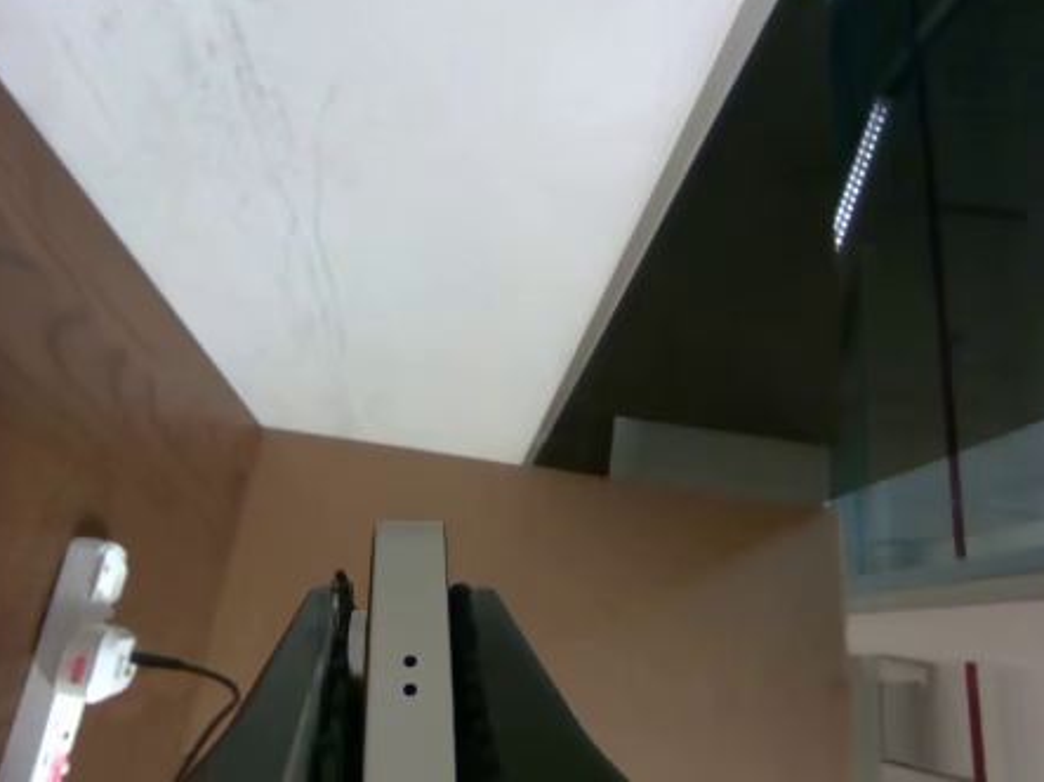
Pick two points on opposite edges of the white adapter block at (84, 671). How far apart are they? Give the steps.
Real size ≈ 6.6 cm
Opposite edges: (33, 655), (126, 684)
Apparent size = sqrt((126 - 33)^2 + (684 - 655)^2) = 97 px
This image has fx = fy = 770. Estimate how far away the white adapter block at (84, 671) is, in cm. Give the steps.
Distance = focal length * real size / apparent size = 770 * 6.6 / 97 = 52.4 cm
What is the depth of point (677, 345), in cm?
71.2
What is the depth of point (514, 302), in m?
0.569
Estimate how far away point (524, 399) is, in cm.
77.4
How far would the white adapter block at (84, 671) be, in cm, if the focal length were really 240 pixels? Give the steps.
Distance = focal length * real size / apparent size = 240 * 6.6 / 97 = 16.3 cm
